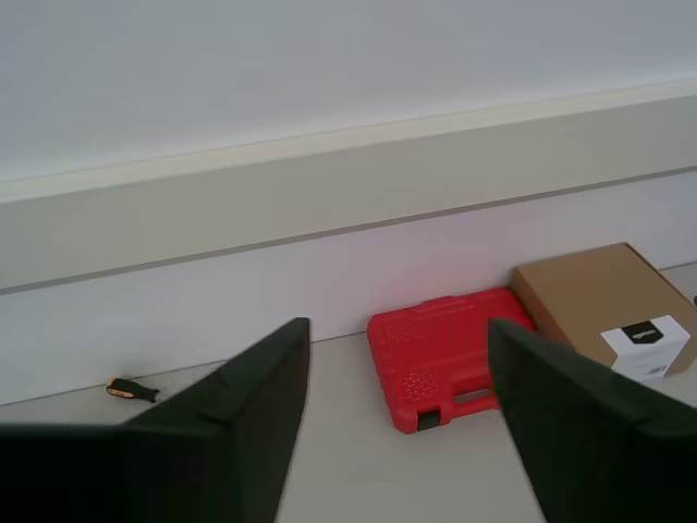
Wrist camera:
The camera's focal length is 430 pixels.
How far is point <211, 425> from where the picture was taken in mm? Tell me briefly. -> Around 56 mm.
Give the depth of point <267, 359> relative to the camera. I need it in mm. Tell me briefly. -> 79 mm or so.
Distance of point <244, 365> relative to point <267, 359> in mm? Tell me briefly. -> Around 5 mm, point to point.
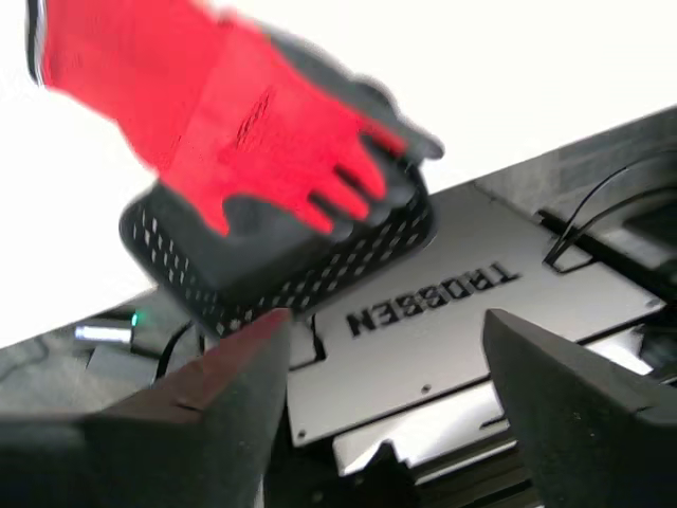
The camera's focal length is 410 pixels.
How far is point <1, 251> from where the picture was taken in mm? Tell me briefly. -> Around 291 mm.
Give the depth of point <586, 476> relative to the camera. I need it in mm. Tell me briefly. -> 66 mm or so.
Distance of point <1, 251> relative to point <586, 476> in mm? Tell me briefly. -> Around 366 mm, point to point.
